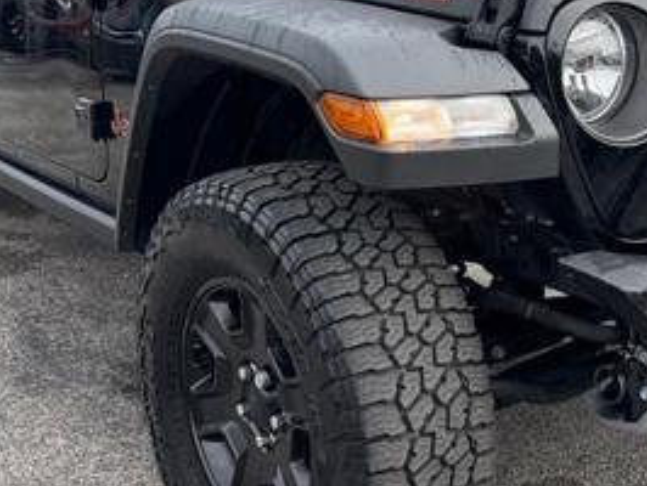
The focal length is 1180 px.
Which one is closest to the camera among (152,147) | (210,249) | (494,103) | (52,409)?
(494,103)

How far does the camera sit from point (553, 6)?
80.4 inches

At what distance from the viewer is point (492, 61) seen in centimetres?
204

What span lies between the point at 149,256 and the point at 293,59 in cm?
67

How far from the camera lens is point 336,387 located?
2056 mm

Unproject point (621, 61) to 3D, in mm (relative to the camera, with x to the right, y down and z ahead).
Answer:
(553, -336, 2142)

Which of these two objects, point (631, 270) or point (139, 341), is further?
point (139, 341)

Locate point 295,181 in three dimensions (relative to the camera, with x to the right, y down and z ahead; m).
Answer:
(-0.05, -0.12, 2.29)

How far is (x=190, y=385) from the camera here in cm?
257

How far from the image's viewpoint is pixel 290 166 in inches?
93.3

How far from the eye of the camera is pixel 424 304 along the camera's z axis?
211 centimetres

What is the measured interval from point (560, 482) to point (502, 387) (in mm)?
658

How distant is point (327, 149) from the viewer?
2.64 meters

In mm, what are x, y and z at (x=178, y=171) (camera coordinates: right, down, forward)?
(-341, -173, 2859)

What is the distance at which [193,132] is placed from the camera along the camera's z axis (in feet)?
9.21

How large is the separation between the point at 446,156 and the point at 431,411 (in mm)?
454

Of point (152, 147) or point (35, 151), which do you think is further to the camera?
point (35, 151)

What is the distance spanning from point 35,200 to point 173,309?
1.40 m

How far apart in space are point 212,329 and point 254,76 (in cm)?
56

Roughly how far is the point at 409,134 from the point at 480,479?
0.65 m

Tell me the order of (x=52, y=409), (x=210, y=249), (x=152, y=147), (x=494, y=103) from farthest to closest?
1. (x=52, y=409)
2. (x=152, y=147)
3. (x=210, y=249)
4. (x=494, y=103)

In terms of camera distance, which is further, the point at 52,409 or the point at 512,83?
the point at 52,409

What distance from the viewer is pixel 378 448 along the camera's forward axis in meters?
2.03
